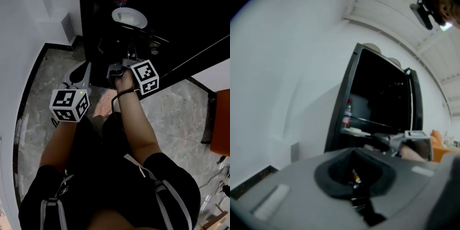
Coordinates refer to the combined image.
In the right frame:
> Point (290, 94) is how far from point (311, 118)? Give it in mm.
267 mm
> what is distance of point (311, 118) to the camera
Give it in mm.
536 mm
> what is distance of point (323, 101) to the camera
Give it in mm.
559 mm
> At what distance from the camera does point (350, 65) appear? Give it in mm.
215 mm
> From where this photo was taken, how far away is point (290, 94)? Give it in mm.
479 mm
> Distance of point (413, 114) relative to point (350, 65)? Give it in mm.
375 mm
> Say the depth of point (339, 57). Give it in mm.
599 mm
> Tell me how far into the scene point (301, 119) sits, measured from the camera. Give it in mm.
522 mm
